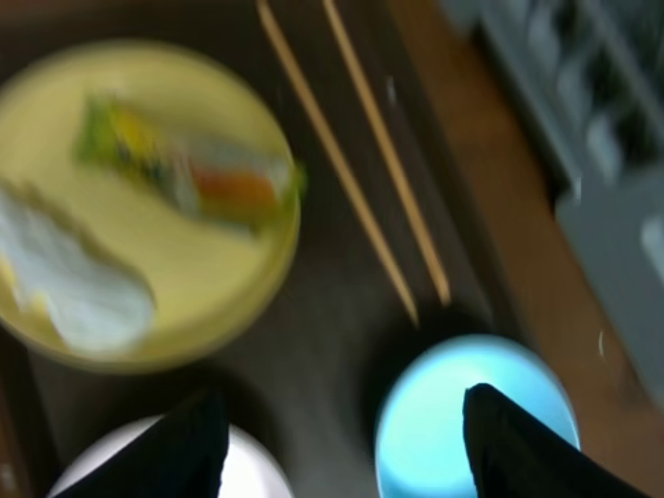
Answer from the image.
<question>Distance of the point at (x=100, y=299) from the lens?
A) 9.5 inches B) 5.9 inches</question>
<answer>A</answer>
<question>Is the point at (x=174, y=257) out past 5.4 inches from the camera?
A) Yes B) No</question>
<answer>A</answer>
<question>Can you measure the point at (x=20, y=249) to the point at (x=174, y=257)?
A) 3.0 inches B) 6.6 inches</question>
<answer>A</answer>
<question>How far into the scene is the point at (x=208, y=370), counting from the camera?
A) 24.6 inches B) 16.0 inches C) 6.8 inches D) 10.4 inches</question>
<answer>D</answer>
